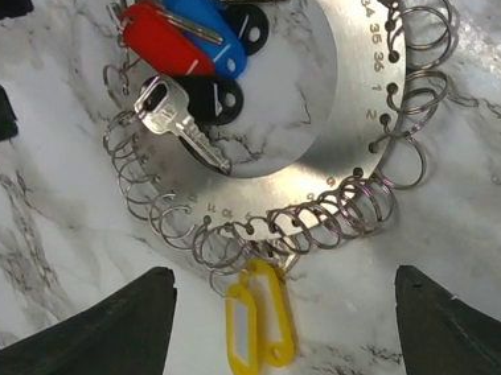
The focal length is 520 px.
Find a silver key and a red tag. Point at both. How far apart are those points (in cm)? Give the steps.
Silver key: at (160, 107), depth ≈ 23.2 cm
Red tag: at (151, 37), depth ≈ 22.4 cm
Difference across the image ≈ 2.9 cm
Depth difference = 23.2 − 22.4 = 0.8 cm
Total distance = √(difference across the image² + depth difference²) = √(2.9² + 0.8²) = 3.0 cm
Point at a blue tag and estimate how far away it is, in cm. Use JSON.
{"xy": [187, 0], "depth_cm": 21.8}
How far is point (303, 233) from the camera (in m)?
0.219
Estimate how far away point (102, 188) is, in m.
0.274
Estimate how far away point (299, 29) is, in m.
0.213
